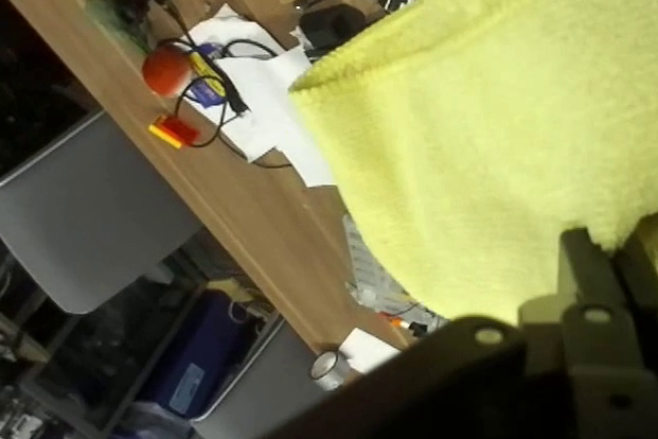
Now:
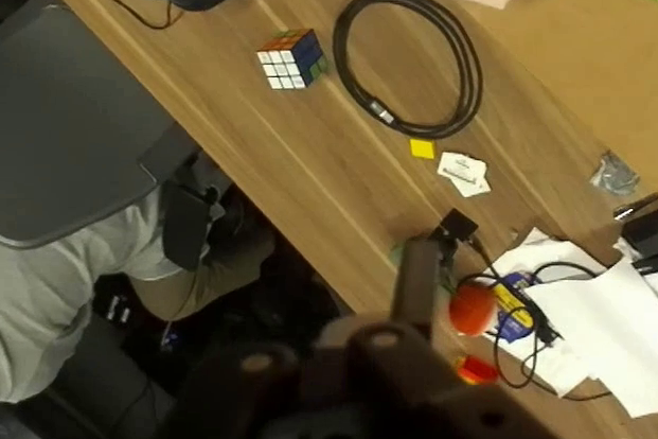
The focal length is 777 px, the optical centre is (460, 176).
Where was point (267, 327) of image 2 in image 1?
[0, 62]
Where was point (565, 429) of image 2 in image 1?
[256, 192]
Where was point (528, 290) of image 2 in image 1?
[220, 61]
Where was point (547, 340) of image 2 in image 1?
[238, 111]
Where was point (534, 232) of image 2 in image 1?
[225, 8]
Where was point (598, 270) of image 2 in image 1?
[278, 53]
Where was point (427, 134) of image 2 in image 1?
out of view
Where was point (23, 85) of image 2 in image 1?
out of view
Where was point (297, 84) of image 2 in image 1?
out of view
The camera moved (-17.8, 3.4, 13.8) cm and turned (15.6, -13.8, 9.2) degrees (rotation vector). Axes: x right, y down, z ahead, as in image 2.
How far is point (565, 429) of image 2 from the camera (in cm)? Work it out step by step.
Match in image 1: (256, 192)
Lens distortion: small
Without the rotation = (256, 192) rotated by (-15.6, 13.8, -9.2) degrees = (466, 425)
Disparity in x = 466 − 565 = -99 px
Pixels from centre = 466 − 460 = 6 px
Depth = (focal length × move right − pixels from centre × move ahead) ÷ disparity = (777 × (-17.8) − 6 × 13.8) ÷ (-99) = (-13830.6 − 82.8) ÷ (-99) = -13913.4 ÷ (-99) = 140.5 cm
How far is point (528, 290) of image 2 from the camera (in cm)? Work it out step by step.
Match in image 1: (220, 61)
Lens distortion: small
Without the rotation = (220, 61) rotated by (-15.6, 13.8, -9.2) degrees = (417, 298)
Disparity in x = 417 − 528 = -111 px
Pixels from centre = 417 − 460 = -43 px
Depth = (focal length × move right − pixels from centre × move ahead) ÷ disparity = (777 × (-17.8) − (-43) × 13.8) ÷ (-111) = (-13830.6 − (-593.4)) ÷ (-111) = -13237.2 ÷ (-111) = 119.3 cm
